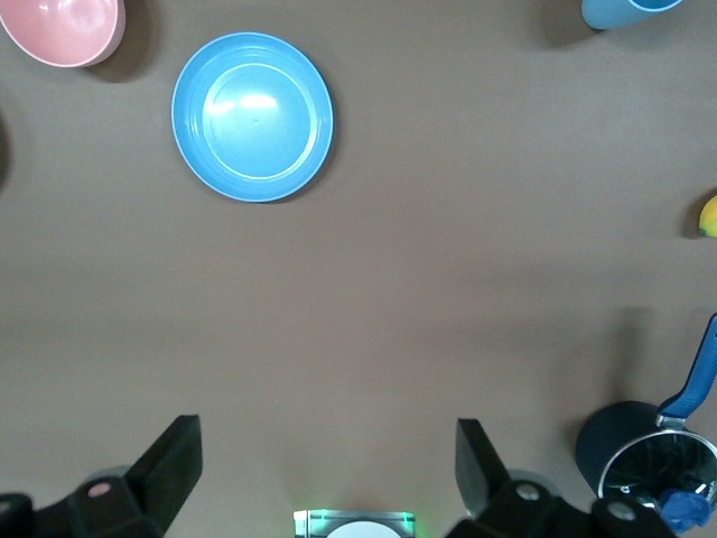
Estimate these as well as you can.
I need the width of the blue plate.
Answer: 20.0 centimeters
Length of the straight line joining the pink bowl at pixel (61,33) and the blue plate at pixel (252,114)?
Answer: 24.7 centimeters
